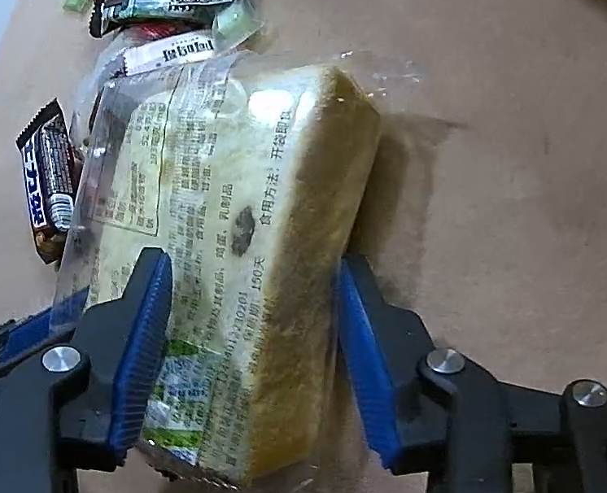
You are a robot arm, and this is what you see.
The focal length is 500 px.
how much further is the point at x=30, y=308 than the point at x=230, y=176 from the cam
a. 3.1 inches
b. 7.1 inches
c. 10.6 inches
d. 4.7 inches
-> d
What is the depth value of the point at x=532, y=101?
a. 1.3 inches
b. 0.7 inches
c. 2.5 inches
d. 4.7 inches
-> d
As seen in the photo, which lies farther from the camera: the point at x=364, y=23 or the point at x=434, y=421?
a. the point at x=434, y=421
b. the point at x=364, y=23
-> b
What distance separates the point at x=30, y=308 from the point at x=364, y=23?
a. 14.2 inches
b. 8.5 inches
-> b
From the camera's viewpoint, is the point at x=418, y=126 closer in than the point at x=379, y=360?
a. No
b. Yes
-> a
